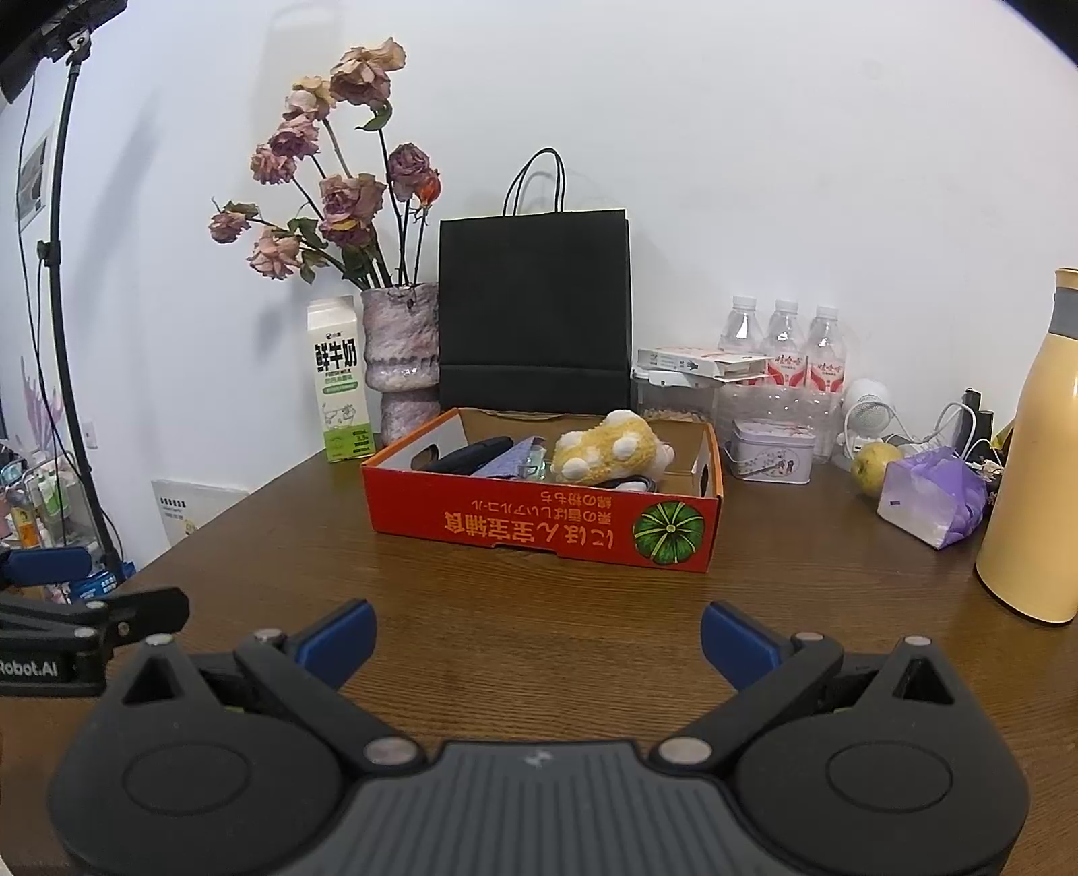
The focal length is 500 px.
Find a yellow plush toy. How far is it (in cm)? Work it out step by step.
Pixel: (623, 445)
Opposite edges: (554, 451), (663, 443)
Span in the image = sqrt((663 - 554)^2 + (451 - 443)^2) = 109 px
Actual span: about 10.7 cm
Distance from the camera = focal length * actual span / span in the image = 500 * 10.7 / 109 = 49.1 cm
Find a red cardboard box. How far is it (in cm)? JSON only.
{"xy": [657, 530], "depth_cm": 39.9}
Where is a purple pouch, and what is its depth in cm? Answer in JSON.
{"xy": [934, 497], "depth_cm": 40.5}
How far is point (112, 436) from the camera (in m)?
1.08
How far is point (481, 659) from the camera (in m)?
0.32
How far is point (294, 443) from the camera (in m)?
0.91
